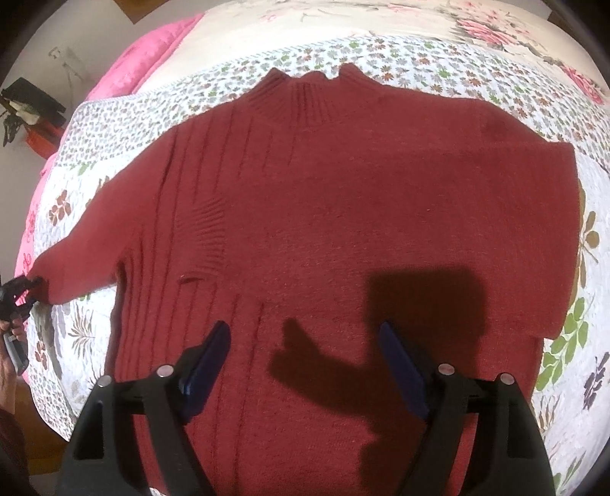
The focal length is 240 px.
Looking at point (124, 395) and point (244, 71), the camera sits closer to point (124, 395).
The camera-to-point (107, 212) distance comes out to 24.5 cm.
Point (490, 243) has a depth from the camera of 13.5 cm.
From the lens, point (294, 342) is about 16.6 cm away.
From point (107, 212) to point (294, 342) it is 31.7 cm.
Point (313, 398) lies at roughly 15.3 cm from the camera.
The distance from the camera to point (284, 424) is 15.2 cm.
